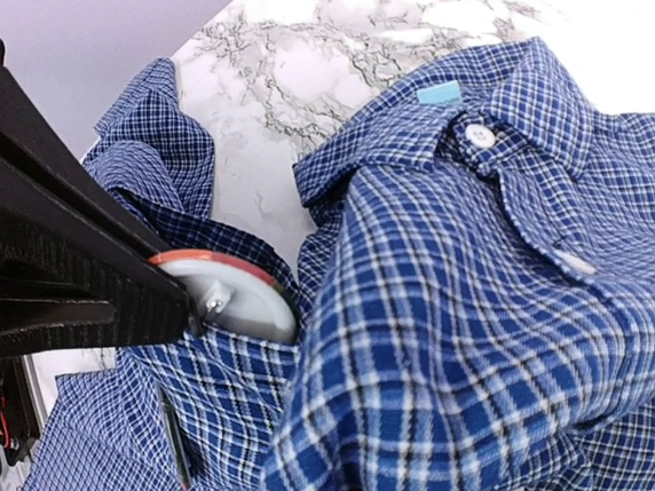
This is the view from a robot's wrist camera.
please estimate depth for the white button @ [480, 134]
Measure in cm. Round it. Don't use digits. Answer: fourteen centimetres
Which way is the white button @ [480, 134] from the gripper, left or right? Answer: right
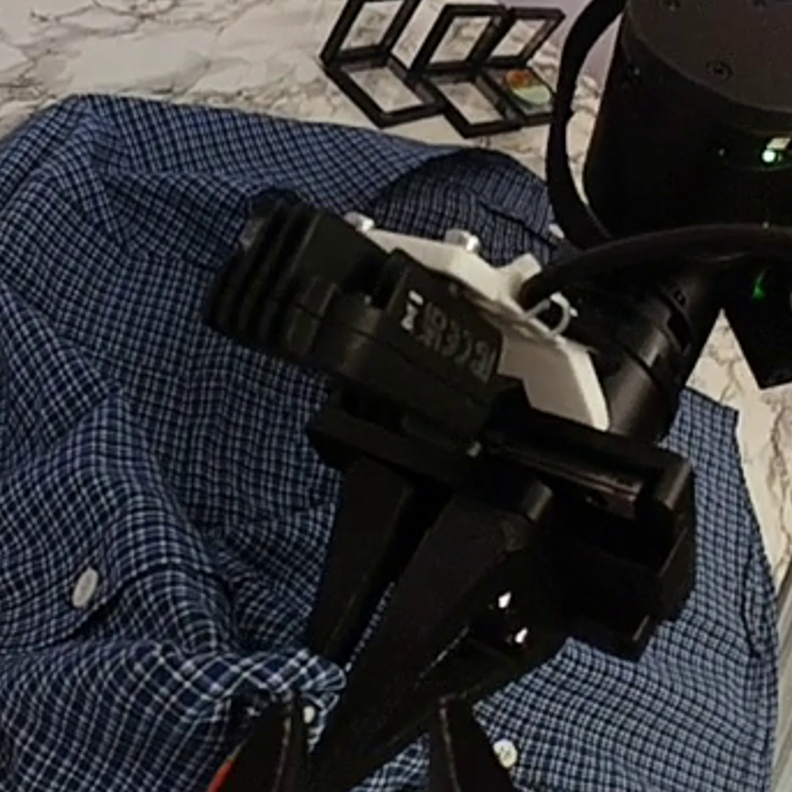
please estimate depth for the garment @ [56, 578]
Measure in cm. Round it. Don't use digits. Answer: twenty-two centimetres
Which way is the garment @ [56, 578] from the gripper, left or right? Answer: left
